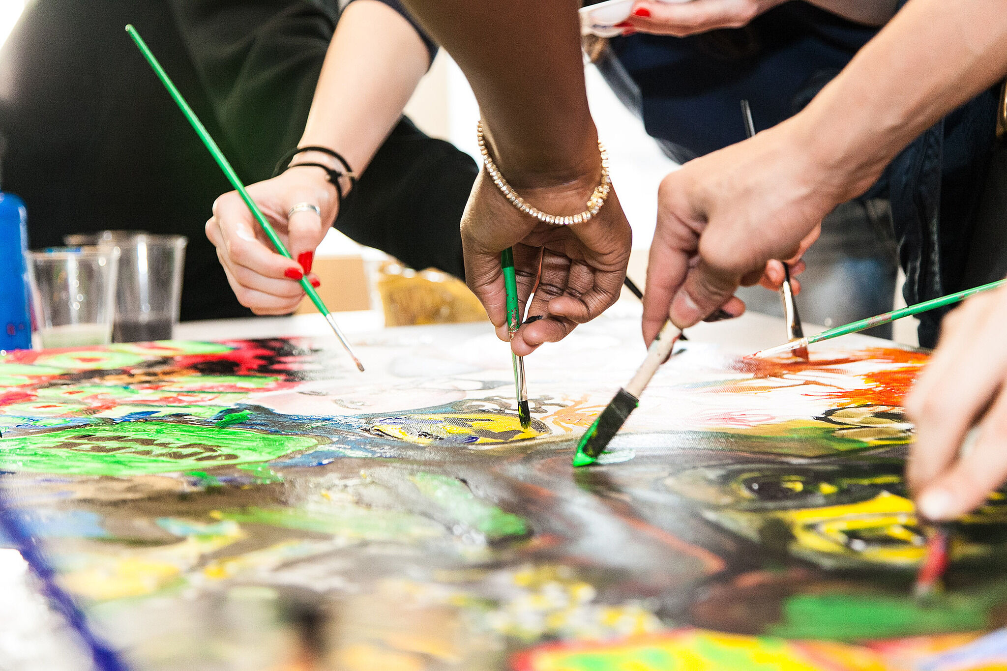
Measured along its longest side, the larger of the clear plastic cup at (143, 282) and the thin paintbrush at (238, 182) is the thin paintbrush.
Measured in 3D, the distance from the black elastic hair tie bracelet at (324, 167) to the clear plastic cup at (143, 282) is 16.7 centimetres.
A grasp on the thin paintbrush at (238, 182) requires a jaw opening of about 0.5 centimetres.
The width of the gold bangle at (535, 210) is 5.9 centimetres.
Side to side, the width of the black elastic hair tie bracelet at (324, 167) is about 4.8 centimetres.
